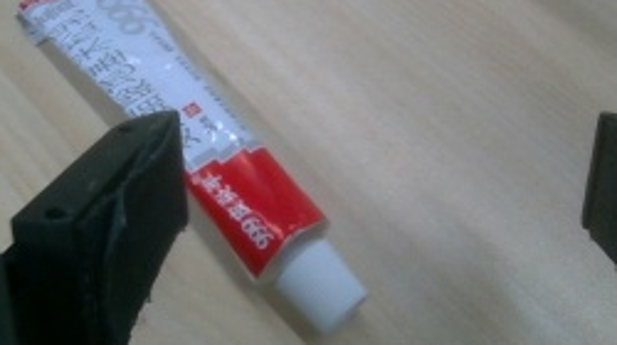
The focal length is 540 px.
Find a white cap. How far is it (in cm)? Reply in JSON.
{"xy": [319, 287], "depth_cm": 11.3}
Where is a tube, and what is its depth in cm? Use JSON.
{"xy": [90, 13], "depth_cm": 14.9}
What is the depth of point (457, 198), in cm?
14.0
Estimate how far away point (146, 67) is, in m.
0.139
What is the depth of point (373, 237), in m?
0.136
